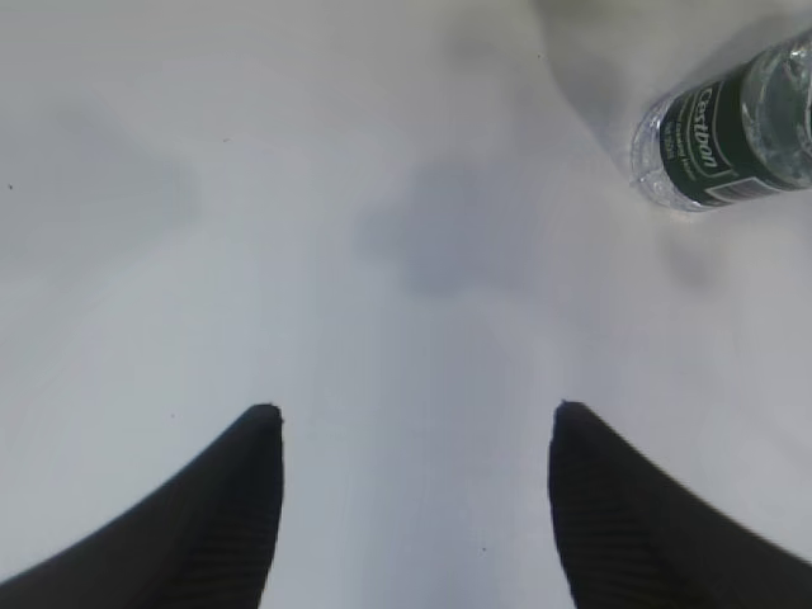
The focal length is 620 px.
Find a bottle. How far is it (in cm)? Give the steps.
Pixel: (726, 142)
Edges: (716, 78), (743, 200)
Apparent span = √((743 - 716)² + (200 - 78)²) = 125 px
Physical span ≈ 5.2 cm
Distance from the camera = focal length · physical span / apparent span = 620 · 5.2 / 125 = 25.8 cm
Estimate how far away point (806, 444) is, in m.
0.33
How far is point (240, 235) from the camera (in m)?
0.27
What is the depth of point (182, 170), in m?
0.27
